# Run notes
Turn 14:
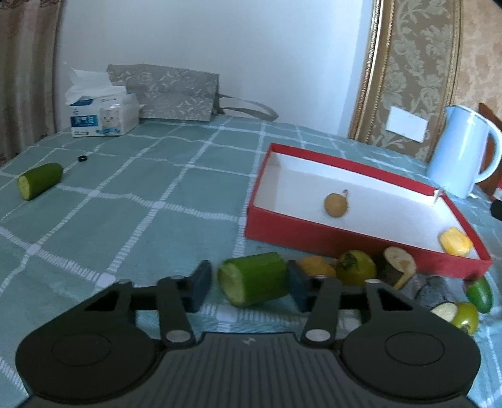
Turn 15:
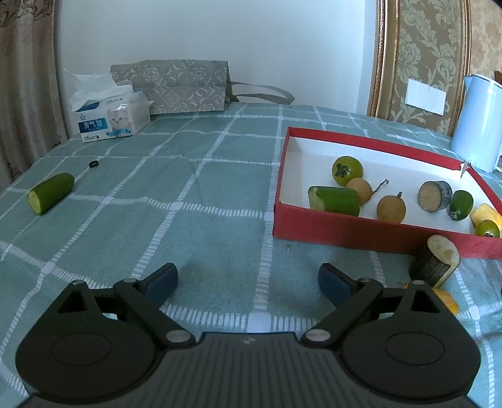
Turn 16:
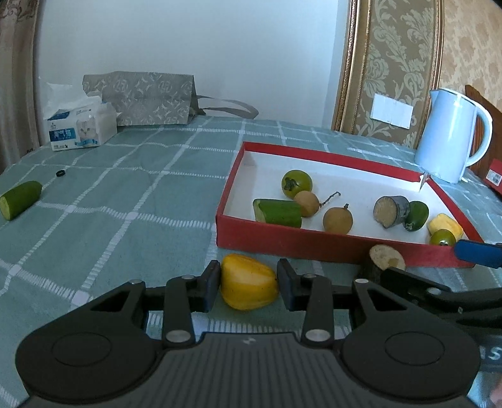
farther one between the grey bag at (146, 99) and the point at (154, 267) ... the grey bag at (146, 99)
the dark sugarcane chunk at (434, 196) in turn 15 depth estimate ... 20.5 cm
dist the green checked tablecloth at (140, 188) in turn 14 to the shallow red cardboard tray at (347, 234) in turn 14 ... 22.3 cm
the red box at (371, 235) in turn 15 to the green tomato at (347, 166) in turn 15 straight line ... 9.3 cm
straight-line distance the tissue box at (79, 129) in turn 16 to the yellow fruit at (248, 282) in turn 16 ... 43.4 cm
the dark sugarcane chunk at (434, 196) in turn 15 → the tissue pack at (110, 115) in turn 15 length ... 51.4 cm
